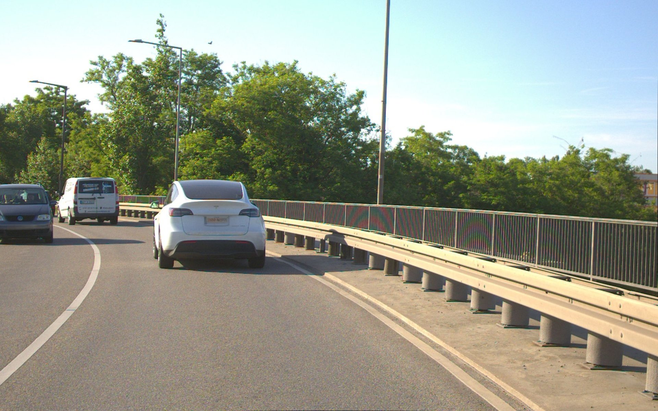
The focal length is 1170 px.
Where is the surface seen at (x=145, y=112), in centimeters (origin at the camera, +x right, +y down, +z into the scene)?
(-1014, -490, 6552)

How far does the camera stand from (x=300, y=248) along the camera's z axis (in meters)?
26.5

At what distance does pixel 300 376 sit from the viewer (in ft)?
30.6

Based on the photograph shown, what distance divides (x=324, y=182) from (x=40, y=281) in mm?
43421

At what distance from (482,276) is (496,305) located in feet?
2.44

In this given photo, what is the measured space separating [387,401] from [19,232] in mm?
25007

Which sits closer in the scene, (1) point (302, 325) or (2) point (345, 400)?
(2) point (345, 400)

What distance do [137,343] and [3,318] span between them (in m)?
2.74

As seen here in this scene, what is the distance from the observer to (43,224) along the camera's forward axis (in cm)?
3160

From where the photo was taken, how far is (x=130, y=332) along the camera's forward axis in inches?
479

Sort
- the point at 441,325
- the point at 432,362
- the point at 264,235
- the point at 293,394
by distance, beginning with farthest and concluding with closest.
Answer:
the point at 264,235 → the point at 441,325 → the point at 432,362 → the point at 293,394

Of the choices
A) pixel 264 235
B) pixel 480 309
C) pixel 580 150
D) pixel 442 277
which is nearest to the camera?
pixel 480 309

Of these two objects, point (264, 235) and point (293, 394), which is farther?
point (264, 235)

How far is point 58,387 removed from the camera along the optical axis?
29.0ft

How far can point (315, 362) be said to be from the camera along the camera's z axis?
10.0m

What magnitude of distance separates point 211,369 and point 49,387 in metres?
1.43

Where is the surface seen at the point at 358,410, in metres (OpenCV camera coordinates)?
(0.22, 1.42, 8.02)

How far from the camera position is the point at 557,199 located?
213 ft

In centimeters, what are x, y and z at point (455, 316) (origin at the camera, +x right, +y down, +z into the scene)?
(141, 125, 1285)

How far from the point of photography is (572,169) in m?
67.4

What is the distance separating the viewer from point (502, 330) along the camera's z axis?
11.5 meters

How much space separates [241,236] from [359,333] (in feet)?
27.3

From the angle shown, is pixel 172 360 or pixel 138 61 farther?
pixel 138 61
